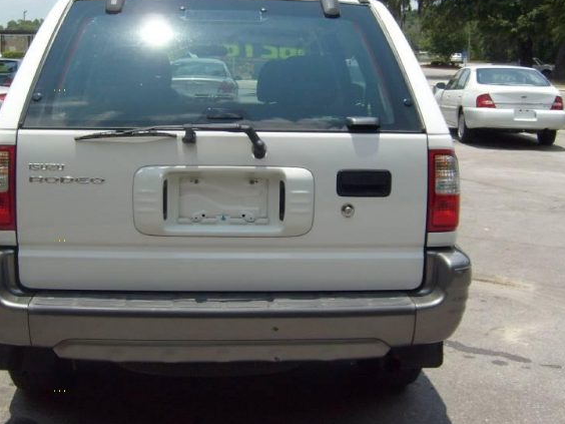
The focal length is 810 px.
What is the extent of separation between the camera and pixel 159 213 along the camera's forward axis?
3.11 meters

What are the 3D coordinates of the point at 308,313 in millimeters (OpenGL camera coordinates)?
(95, -378, -3044)

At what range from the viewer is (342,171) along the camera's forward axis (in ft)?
10.4

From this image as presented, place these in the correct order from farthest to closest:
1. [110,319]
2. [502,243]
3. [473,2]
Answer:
[473,2] > [502,243] > [110,319]

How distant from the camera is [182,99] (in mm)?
3314

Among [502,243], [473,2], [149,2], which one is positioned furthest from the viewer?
[473,2]

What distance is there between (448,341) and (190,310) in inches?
94.6

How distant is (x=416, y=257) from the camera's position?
3249 mm

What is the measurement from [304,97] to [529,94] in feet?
39.9

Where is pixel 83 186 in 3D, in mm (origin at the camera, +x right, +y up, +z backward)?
(-767, 96, -3093)

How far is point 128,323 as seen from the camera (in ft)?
9.87

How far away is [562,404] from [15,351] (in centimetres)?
265

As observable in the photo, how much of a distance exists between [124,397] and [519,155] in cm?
1106

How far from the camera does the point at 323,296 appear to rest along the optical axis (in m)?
3.19

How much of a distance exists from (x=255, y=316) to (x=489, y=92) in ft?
41.1

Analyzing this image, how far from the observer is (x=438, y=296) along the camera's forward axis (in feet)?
10.5

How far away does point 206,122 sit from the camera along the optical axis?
126 inches

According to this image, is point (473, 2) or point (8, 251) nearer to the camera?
point (8, 251)

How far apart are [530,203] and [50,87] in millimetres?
7335

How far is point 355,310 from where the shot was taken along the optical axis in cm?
308

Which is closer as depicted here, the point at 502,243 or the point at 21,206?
the point at 21,206

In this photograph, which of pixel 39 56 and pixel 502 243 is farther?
pixel 502 243

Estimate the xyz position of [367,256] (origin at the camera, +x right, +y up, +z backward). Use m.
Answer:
(0.33, -0.17, -3.22)
